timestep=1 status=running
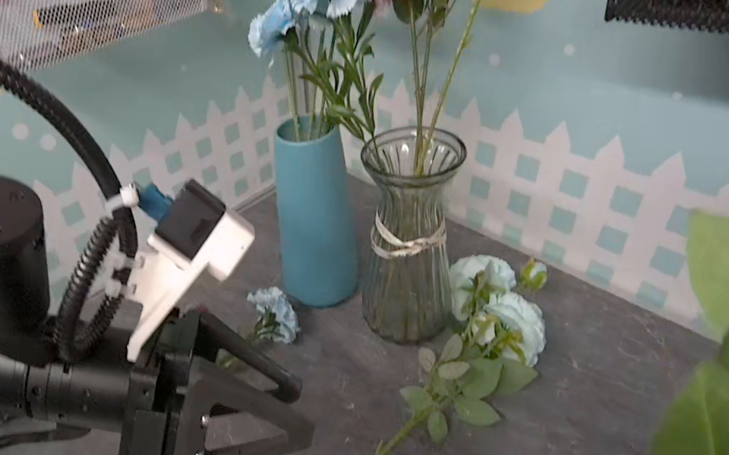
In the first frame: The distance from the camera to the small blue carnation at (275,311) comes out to 60.6 centimeters.
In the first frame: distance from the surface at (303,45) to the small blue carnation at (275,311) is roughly 27.8 centimeters
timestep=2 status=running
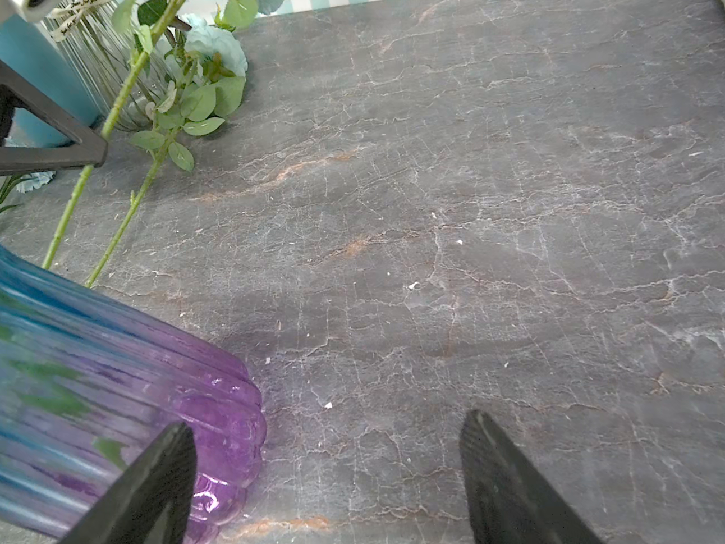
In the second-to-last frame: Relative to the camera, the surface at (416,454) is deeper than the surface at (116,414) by 26.3 centimeters.
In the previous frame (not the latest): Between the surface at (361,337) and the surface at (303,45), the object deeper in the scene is the surface at (361,337).
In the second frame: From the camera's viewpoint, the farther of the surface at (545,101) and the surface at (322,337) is the surface at (545,101).
